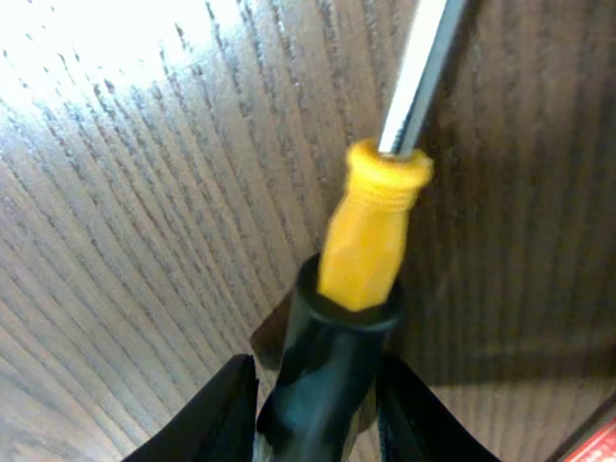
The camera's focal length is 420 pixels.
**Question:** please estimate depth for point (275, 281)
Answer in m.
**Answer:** 0.082 meters.

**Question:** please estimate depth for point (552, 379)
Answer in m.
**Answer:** 0.089 meters.

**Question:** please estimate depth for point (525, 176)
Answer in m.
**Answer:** 0.060 meters.

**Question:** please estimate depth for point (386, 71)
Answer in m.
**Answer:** 0.054 meters.

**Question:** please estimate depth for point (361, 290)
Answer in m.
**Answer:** 0.065 meters.

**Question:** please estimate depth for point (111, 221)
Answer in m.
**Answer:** 0.078 meters.

